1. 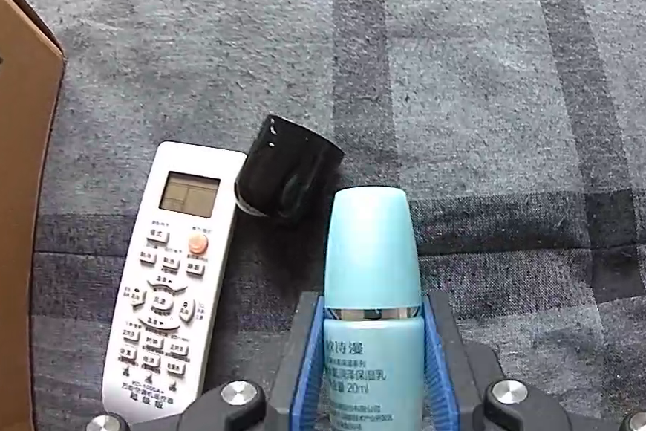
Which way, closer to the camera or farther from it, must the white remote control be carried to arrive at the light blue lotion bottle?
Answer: closer
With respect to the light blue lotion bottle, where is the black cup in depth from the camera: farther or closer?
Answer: farther
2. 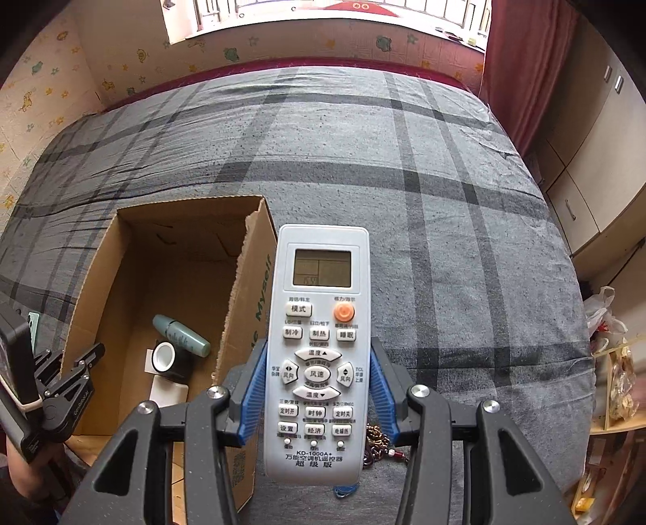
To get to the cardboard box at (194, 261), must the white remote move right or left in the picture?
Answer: left
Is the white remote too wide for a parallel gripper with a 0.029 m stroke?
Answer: yes
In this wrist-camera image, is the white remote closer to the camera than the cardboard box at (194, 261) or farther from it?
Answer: closer
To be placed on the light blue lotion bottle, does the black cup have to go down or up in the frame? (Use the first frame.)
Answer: down
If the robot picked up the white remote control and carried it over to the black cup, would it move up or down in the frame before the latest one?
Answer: up
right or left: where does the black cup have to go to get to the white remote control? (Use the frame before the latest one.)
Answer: left
